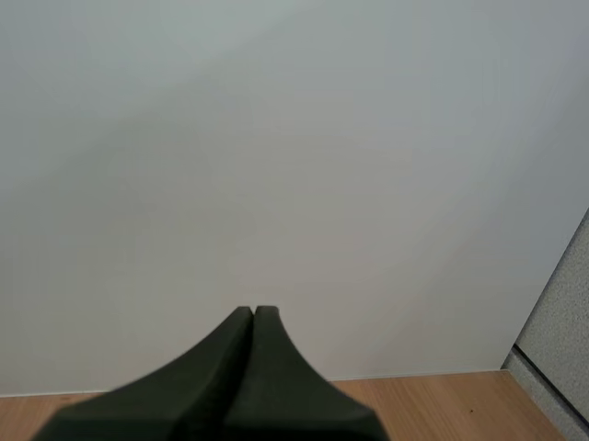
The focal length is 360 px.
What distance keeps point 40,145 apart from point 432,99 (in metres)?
0.302

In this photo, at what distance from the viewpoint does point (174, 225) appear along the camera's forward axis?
0.994 feet

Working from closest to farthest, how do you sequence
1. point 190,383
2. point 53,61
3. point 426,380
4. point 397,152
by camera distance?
point 190,383 < point 53,61 < point 397,152 < point 426,380

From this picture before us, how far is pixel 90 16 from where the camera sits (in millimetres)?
225

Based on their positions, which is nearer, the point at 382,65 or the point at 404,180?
the point at 382,65

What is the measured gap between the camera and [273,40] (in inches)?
9.86

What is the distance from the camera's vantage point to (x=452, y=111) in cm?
30.1

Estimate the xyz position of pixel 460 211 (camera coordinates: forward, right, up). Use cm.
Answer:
(35.1, 16.2, 1.2)

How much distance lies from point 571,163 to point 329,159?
25.1 centimetres

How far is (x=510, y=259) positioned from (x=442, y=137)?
182 millimetres

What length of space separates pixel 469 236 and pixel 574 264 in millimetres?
143

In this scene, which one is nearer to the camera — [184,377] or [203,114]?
[184,377]

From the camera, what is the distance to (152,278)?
32.4cm

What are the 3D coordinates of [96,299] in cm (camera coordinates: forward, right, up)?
(32.4, -18.4, -6.9)

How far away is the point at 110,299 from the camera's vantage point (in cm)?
32.7

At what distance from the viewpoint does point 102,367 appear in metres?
0.365

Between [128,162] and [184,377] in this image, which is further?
[128,162]

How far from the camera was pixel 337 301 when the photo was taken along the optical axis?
37.7 centimetres

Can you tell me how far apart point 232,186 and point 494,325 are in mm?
373

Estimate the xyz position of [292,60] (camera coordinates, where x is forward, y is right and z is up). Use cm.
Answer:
(25.9, -0.3, 12.0)

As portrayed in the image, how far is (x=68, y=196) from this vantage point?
0.901 feet

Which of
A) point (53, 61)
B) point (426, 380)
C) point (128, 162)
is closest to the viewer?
point (53, 61)

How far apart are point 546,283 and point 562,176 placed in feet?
0.469
